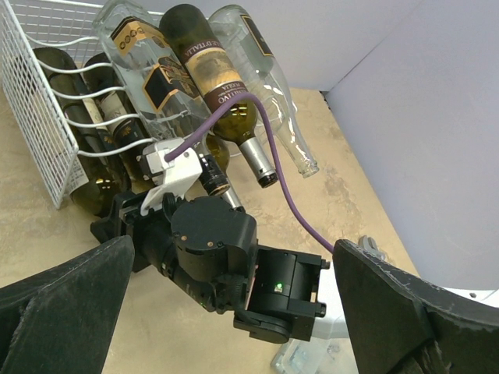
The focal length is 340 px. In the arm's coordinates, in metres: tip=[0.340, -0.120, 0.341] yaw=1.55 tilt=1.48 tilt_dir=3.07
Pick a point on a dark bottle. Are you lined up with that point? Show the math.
Dark bottle: pixel (100, 181)
Where the gripper would land, going straight down: (89, 355)
Offset right in the picture ~ -0.048 m, ignoring height (the point only appears right of the landing spot because of the viewpoint)
Offset up in the picture ~ 0.177 m
Picture right, in the arm's axes = (cos(yaw), sin(yaw)) = (cos(1.55), sin(1.55)) = (0.021, 1.000)
Picture up, in the arm's axes = (-sin(yaw), cos(yaw)) = (-1.000, 0.021)
Move = offset right * picture right + offset up * picture up = -0.048 * (0.021, 1.000) + 0.177 * (-1.000, 0.021) = (-0.178, -0.044) m
New position = tip + move = (0.340, -0.120) + (-0.178, -0.044) = (0.162, -0.164) m
Length of the move = sqrt((-0.178)**2 + (-0.044)**2) = 0.183 m
Lined up (within 0.02 m)? 0.183 >= 0.02, so no
